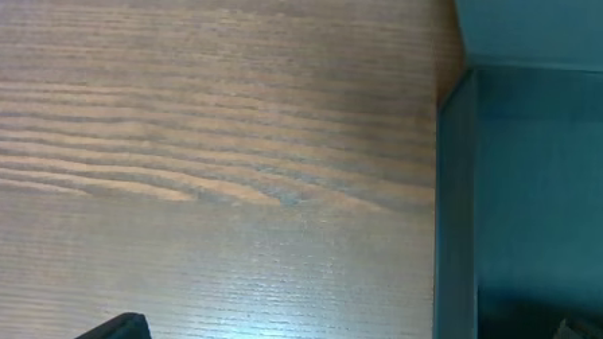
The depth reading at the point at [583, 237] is 28.0 centimeters.
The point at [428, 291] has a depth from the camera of 28.7 centimeters.
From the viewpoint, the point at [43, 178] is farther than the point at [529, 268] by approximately 4.7 centimeters.
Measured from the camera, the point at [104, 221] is 31.8 centimeters away.
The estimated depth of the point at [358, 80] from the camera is 31.7 centimeters.
